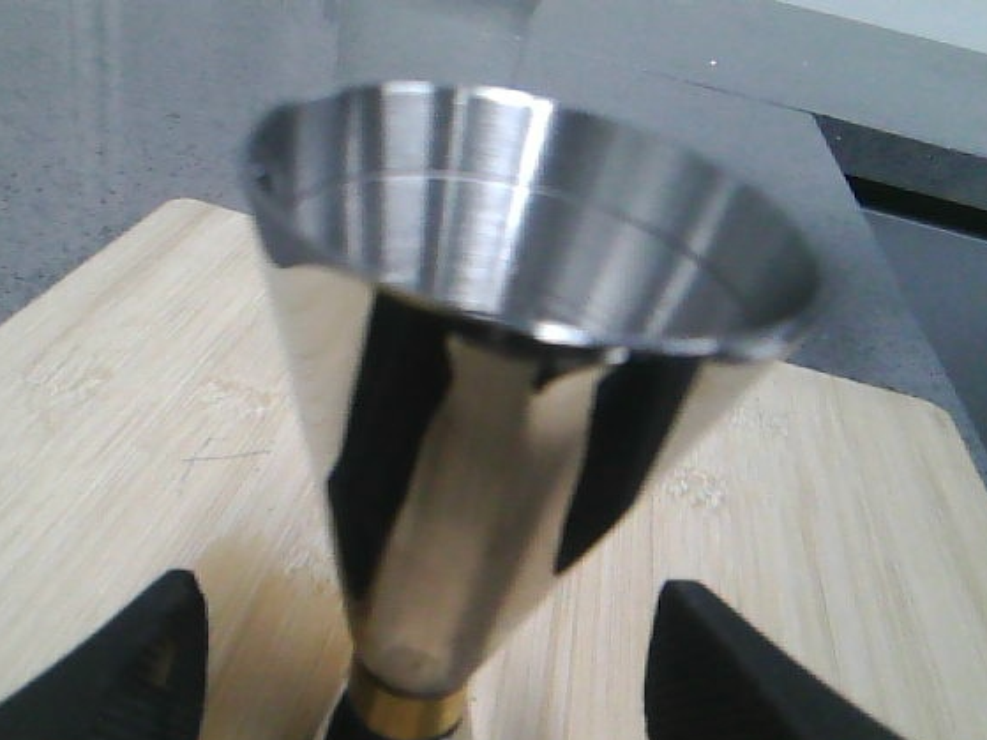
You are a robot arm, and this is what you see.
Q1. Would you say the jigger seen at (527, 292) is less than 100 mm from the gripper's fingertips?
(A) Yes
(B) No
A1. A

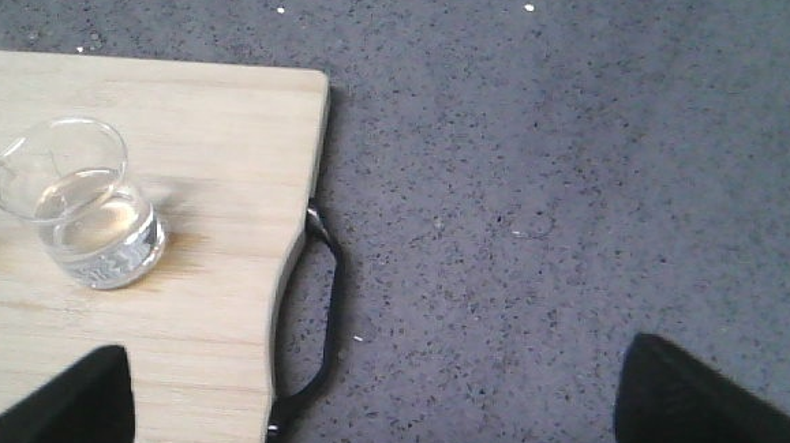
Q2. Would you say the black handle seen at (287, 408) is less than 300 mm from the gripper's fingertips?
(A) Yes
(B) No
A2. A

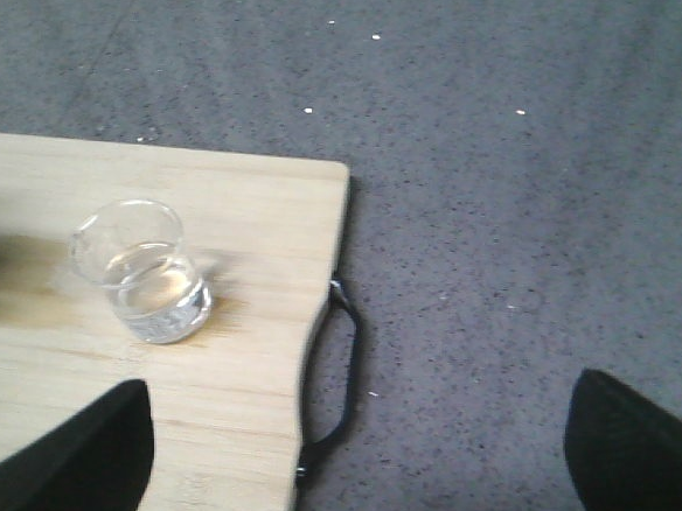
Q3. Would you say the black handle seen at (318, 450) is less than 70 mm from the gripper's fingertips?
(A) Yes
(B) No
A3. B

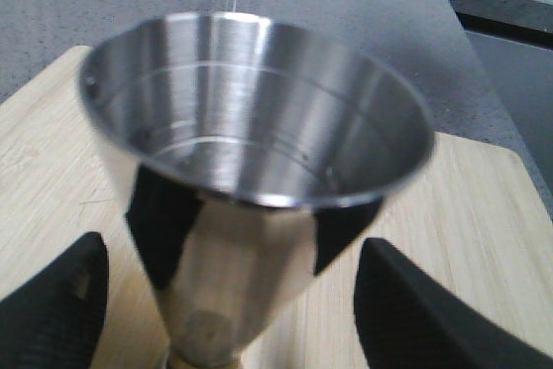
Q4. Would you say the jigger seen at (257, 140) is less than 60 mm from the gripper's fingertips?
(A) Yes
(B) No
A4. A

